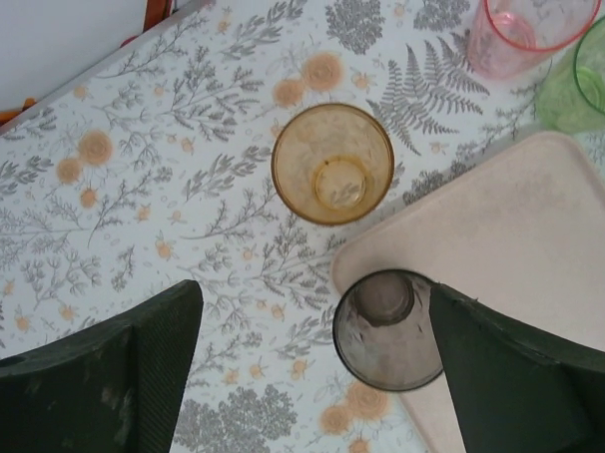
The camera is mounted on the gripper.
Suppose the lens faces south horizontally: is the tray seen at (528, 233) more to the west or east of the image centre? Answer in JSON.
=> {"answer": "west"}
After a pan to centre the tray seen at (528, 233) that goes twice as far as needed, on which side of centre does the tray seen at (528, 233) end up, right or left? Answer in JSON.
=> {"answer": "left"}
